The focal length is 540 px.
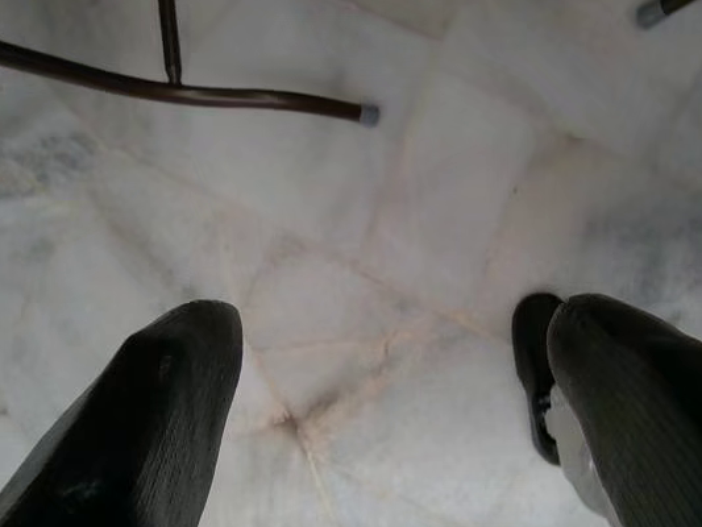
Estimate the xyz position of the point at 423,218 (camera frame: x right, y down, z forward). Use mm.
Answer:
(92, -58, 677)

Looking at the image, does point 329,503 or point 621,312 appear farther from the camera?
point 329,503

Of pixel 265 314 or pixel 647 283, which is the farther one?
pixel 265 314

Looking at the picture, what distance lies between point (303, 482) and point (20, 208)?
60.6 cm

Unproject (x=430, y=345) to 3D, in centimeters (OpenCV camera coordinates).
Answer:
(9.9, 10.3, 66.3)

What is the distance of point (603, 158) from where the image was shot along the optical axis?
25.07 inches

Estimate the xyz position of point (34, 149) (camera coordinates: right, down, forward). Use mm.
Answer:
(-494, -178, 841)

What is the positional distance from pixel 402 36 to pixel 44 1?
23.33 inches

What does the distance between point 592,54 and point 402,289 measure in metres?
0.37

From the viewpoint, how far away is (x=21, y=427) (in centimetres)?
80.2

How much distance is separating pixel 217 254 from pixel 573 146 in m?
0.48

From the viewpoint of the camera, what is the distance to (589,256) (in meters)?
0.63

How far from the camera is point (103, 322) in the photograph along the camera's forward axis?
0.77 metres

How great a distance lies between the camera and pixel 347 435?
0.68 metres

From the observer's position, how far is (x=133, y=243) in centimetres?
77.4

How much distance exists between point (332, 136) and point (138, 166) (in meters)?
0.30

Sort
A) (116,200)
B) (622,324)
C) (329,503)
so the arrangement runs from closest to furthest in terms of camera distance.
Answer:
(622,324) < (329,503) < (116,200)

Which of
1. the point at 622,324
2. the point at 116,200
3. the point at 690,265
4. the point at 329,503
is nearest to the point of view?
the point at 622,324

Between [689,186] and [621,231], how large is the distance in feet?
0.31

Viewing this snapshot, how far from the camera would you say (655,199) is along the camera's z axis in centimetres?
62.3

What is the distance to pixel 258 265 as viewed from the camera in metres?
0.72

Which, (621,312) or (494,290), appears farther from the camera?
(494,290)

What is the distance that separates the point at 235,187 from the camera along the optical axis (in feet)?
2.43
